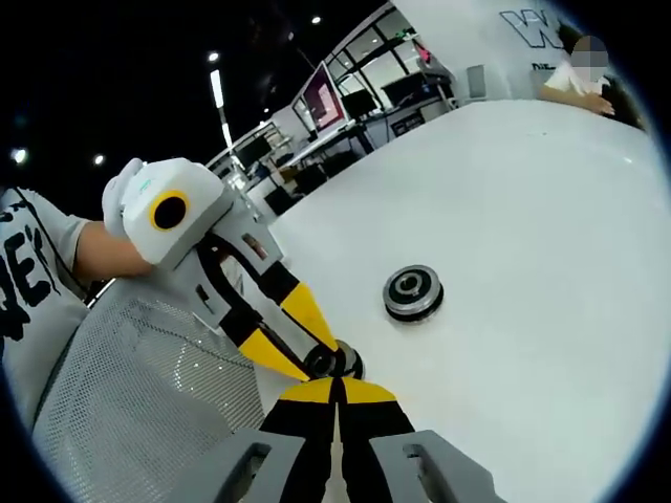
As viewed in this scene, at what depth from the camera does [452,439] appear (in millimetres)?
77

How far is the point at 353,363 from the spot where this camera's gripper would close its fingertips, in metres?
0.009

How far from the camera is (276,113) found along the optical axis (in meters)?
3.79

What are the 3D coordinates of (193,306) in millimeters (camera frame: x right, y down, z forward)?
(-105, 28, 136)

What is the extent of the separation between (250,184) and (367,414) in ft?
11.82

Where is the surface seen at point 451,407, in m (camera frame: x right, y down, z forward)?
(0.062, 0.075, 0.091)

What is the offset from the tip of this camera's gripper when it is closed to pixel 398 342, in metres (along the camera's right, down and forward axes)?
(0.038, -0.011, 0.016)

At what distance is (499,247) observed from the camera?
0.15 meters

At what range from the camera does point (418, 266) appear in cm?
15.8

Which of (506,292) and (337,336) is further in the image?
(337,336)

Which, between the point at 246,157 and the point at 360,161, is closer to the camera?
the point at 360,161

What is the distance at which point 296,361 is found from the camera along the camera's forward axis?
0.14 metres

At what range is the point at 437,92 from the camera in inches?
60.61

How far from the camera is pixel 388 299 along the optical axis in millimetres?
152

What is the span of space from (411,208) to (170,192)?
0.25 metres

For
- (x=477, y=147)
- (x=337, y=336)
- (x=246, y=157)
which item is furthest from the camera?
(x=246, y=157)

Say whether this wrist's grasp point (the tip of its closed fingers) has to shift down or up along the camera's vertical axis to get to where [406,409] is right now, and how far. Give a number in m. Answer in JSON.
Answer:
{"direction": "down", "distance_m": 0.019}

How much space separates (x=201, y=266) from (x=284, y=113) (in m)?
5.07

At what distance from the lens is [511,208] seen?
0.545 ft

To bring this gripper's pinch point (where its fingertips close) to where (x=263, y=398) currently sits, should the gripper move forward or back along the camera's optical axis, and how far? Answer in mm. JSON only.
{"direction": "forward", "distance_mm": 33}

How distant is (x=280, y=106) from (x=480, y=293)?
16.629 ft

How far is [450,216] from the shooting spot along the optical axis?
208mm

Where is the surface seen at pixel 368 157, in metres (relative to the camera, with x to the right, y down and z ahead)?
(0.092, -0.323, 0.591)

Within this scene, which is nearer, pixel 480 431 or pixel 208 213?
pixel 480 431

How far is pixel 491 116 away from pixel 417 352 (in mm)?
695

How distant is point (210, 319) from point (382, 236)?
0.634 feet

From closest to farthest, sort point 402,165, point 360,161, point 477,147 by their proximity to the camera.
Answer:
point 477,147 → point 402,165 → point 360,161
